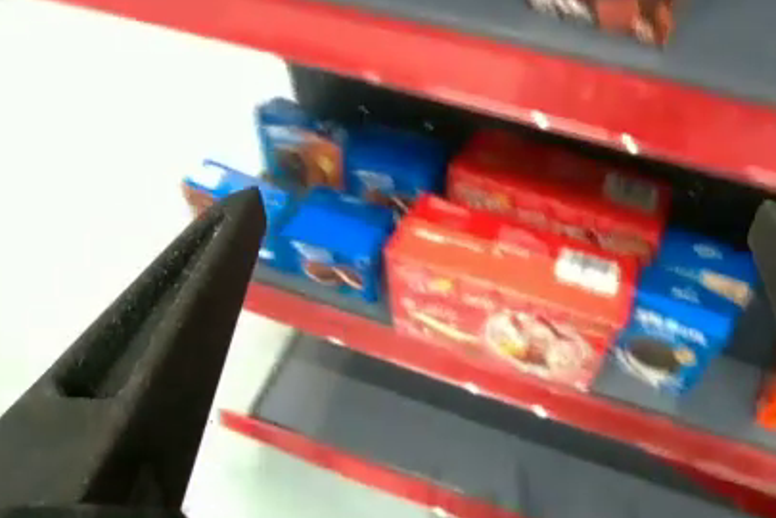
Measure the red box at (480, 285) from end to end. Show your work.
Actual span ≈ 23.5 cm
Opposite edges: (387, 256), (617, 329)
Span in pixels = √((617 − 387)² + (329 − 256)²) = 241 px
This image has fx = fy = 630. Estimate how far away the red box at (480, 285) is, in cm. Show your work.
Distance from the camera = focal length × actual span ÷ span in pixels = 630 × 23.5 ÷ 241 = 61.4 cm
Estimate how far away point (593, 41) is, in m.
0.379
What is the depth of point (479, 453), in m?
1.107
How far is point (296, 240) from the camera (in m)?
0.766
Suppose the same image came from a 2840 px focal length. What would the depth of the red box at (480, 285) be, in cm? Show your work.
Distance from the camera = focal length × actual span ÷ span in pixels = 2840 × 23.5 ÷ 241 = 276.9 cm
